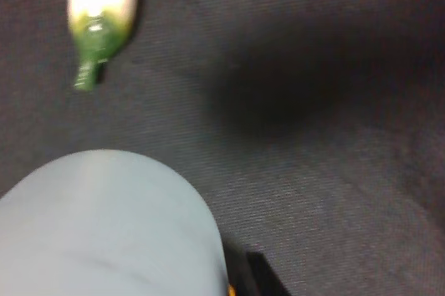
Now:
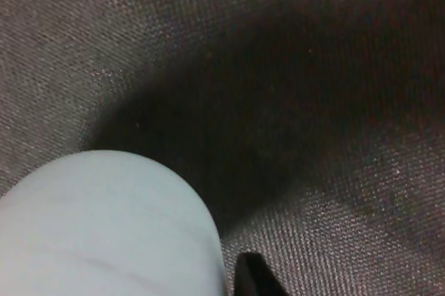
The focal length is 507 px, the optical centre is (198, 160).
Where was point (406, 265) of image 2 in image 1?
out of view
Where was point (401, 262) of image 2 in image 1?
out of view
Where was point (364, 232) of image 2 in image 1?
out of view
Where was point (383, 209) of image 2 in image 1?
out of view
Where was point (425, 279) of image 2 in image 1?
out of view
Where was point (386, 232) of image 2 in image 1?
out of view
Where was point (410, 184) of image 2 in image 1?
out of view
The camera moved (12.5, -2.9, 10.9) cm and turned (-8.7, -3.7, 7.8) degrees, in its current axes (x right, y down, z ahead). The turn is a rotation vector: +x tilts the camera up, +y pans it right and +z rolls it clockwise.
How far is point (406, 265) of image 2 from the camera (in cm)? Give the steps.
Match in image 1: out of view, so can't triangulate
Depth by eye ~ 19.3 cm
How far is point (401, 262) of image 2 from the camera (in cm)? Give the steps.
Match in image 1: out of view, so can't triangulate
Depth by eye ~ 19.2 cm
